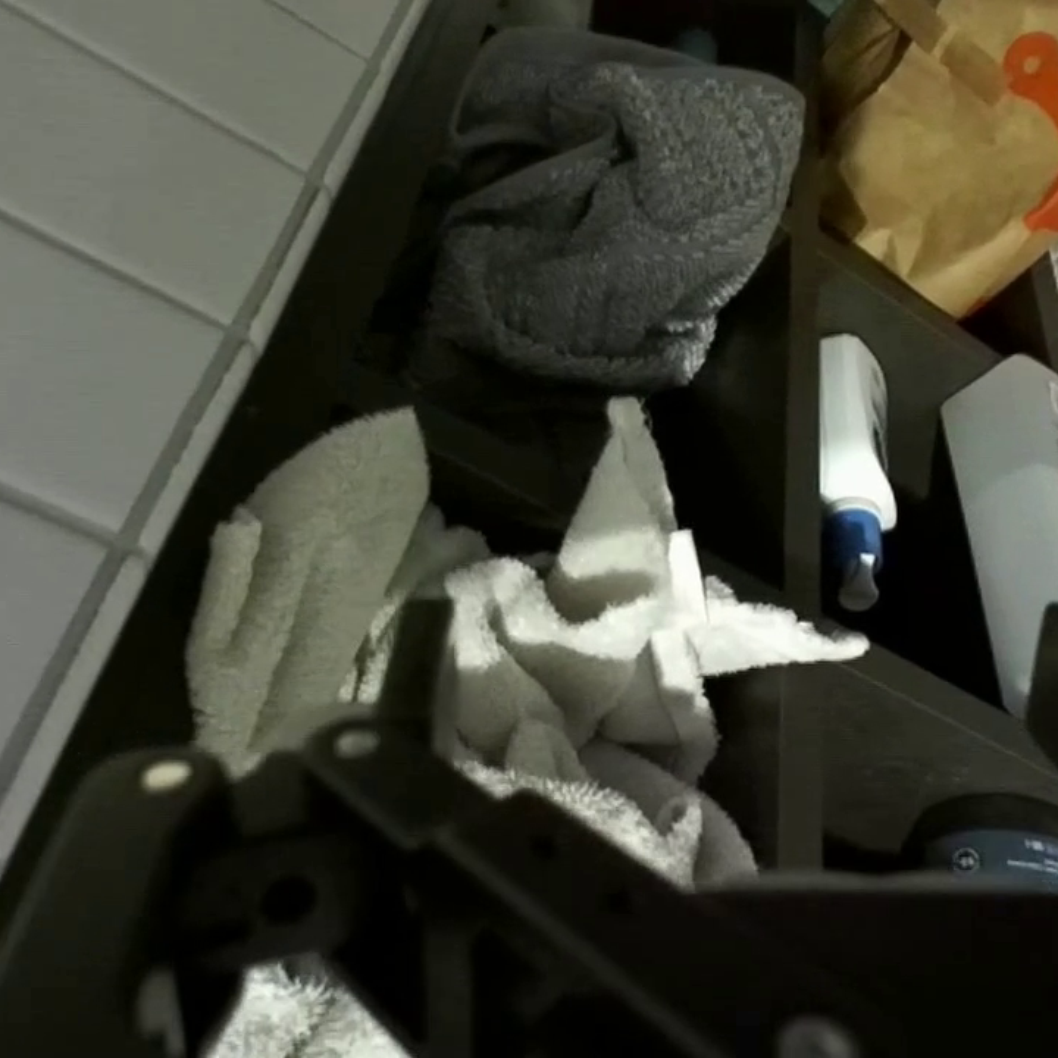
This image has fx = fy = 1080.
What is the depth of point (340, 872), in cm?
11.4
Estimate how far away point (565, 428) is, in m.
0.456
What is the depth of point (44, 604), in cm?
22.1
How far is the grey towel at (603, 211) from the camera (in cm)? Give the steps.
Actual size ≈ 12.3 cm
Endpoints: (487, 183), (762, 251)
Size in pixels = √((762 − 487)² + (251 − 183)²) = 283 px
Depth = focal length × actual size / size in pixels = 1080 × 12.3 / 283 = 46.9 cm
